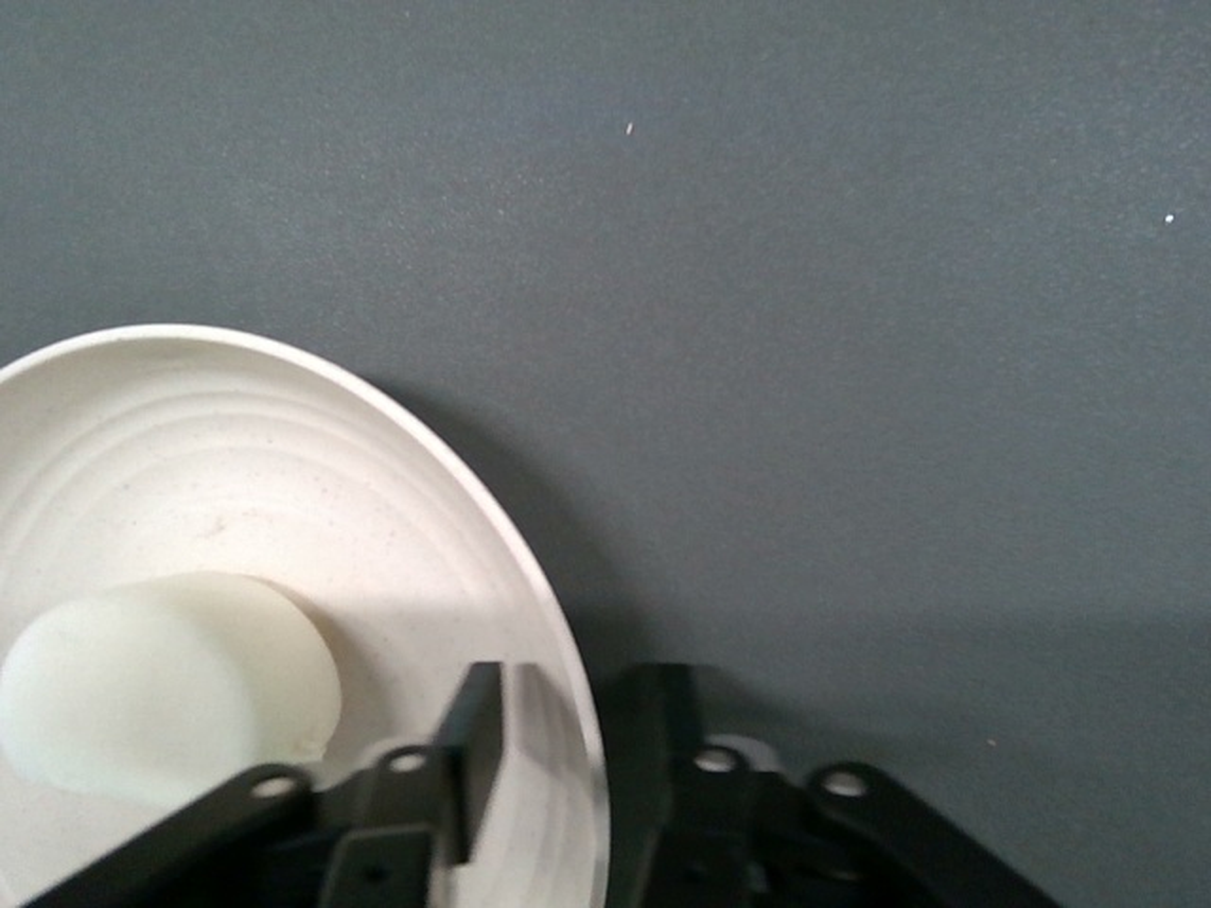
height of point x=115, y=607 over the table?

0.040 meters.

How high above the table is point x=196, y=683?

0.043 meters.

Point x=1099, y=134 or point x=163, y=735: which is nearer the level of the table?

Point x=1099, y=134.

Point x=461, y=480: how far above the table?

0.021 meters.

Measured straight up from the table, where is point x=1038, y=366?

0.000 meters.

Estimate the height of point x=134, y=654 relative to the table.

0.044 meters.

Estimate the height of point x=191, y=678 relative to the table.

0.043 meters.

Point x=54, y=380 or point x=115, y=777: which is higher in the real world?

Point x=115, y=777.

